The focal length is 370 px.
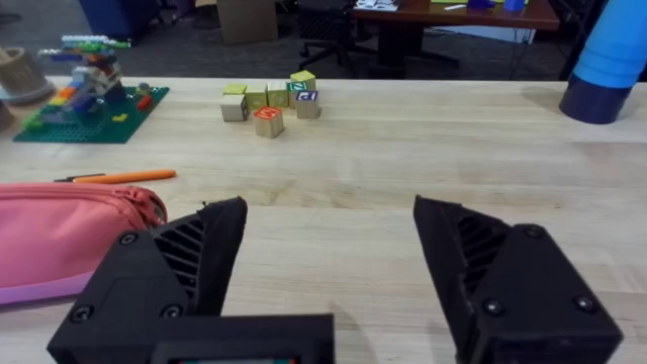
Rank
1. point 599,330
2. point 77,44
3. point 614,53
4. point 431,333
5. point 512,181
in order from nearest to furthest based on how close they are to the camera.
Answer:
point 599,330
point 431,333
point 512,181
point 614,53
point 77,44

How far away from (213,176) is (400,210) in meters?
0.225

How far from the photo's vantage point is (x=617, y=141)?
0.489 meters

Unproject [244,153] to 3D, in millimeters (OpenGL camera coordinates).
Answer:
(-108, 29, -482)

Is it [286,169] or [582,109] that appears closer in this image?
[286,169]

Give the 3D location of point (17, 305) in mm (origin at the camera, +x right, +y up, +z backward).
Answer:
(-269, -112, -320)

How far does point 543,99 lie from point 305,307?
0.501m

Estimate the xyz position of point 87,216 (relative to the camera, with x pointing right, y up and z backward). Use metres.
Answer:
(-0.196, -0.033, -0.300)

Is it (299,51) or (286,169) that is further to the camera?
(299,51)

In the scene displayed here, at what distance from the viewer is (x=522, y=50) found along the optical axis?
2801 mm

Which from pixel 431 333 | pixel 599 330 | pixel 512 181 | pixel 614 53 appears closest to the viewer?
pixel 599 330

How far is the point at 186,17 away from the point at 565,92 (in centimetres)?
398.2

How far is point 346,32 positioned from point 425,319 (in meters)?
2.417

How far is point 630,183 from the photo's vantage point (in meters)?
0.426

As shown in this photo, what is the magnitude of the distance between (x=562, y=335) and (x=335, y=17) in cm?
232.9

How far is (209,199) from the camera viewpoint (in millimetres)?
417

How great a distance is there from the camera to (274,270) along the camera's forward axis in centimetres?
34.3

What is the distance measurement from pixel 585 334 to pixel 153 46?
3650 millimetres

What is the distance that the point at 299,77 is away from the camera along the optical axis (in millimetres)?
583

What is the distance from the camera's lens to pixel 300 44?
3132 millimetres

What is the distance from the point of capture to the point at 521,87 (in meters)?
0.610

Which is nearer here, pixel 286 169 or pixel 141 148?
pixel 286 169

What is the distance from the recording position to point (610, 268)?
338 mm
